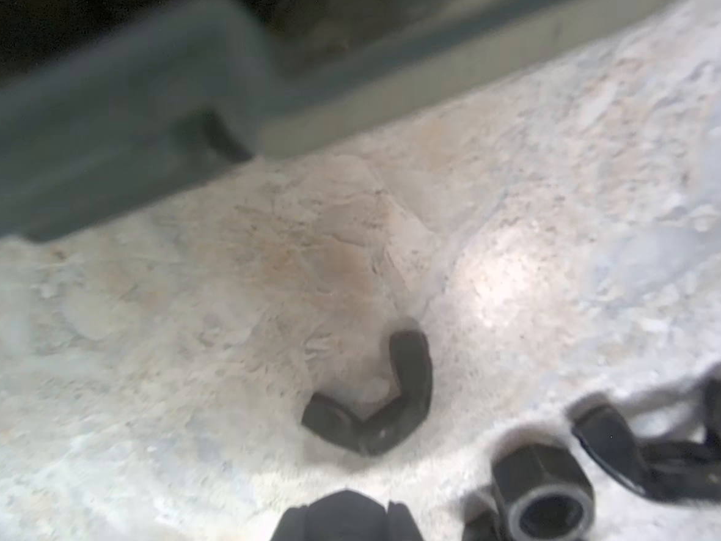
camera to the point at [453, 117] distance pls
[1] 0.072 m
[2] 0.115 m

1

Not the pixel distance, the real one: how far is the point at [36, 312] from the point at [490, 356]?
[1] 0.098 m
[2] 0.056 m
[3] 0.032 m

1

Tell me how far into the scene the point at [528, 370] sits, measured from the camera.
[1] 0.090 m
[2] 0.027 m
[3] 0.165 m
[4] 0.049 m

1

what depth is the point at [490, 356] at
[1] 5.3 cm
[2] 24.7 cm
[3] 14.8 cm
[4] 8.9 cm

4

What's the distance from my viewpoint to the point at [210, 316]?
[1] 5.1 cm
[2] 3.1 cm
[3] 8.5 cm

3

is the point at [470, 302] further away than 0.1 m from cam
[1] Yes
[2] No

2

